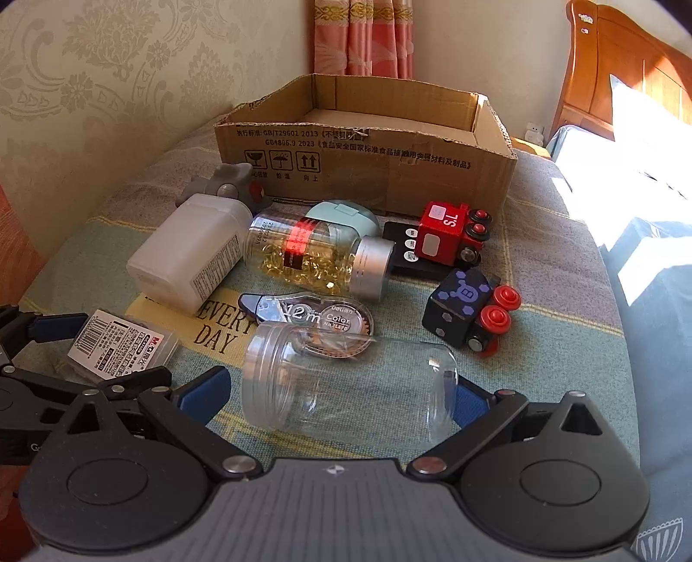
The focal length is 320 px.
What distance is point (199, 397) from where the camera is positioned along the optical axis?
102 mm

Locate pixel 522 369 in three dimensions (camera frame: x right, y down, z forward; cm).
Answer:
(11.9, 4.7, 17.6)

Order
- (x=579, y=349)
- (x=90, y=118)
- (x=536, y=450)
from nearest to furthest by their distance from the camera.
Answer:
(x=536, y=450)
(x=579, y=349)
(x=90, y=118)

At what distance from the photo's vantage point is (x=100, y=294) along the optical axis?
221mm

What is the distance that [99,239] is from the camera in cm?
26.6

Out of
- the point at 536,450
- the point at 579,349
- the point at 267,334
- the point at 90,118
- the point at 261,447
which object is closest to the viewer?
the point at 536,450

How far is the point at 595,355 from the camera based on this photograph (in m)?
0.178

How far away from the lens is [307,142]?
0.233m

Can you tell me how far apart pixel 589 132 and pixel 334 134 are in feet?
4.193

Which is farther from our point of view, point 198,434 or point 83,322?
point 83,322

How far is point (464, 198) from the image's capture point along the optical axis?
233 mm

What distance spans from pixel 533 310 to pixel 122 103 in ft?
1.620

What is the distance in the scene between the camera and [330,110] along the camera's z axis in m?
0.427

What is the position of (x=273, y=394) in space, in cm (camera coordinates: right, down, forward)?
(-2.3, 3.7, 11.6)

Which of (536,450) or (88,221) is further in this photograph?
(88,221)

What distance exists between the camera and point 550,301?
21.1 cm

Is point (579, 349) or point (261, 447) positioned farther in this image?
point (579, 349)

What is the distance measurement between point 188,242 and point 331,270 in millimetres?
97

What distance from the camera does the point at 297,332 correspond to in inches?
5.05

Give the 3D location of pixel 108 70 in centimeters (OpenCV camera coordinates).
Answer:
(-27.1, -27.1, 24.0)

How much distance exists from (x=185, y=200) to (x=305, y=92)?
0.882 ft

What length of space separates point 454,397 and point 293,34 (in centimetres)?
89.1

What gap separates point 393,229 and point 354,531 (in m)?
0.229
